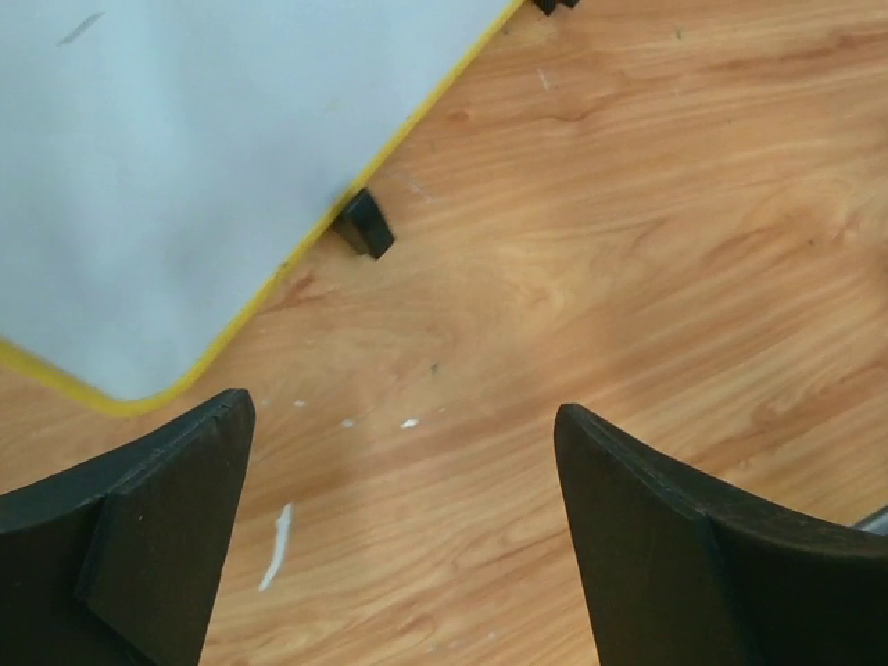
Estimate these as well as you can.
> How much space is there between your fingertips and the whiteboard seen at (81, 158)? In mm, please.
98 millimeters
